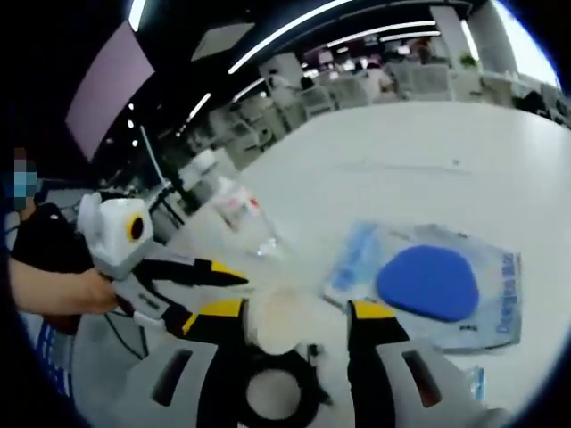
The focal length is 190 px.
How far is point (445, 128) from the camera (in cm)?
33.4
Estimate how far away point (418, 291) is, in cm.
13.7
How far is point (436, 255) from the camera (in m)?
0.15
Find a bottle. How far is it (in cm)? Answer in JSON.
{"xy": [235, 202], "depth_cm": 23.3}
